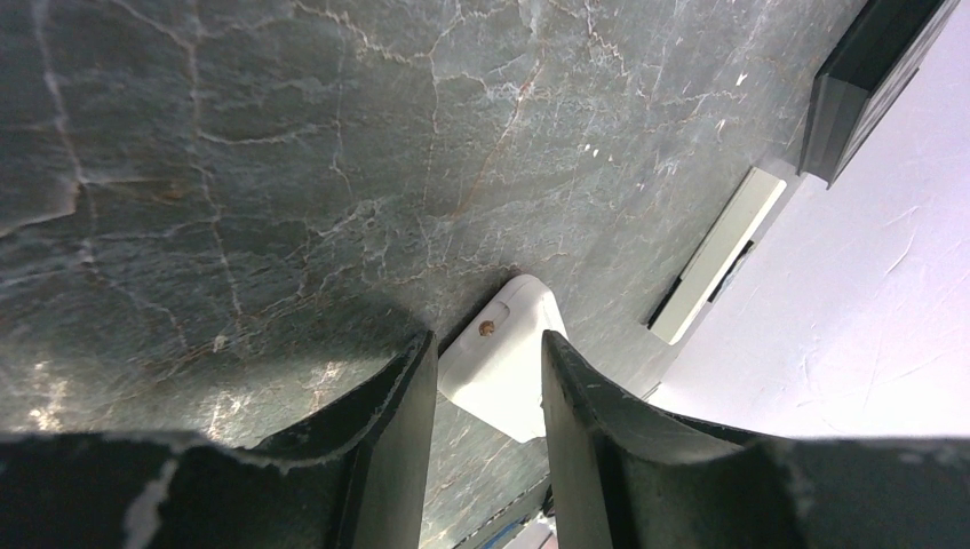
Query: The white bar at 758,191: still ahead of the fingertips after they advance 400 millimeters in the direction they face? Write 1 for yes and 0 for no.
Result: 0
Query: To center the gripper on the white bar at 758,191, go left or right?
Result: right
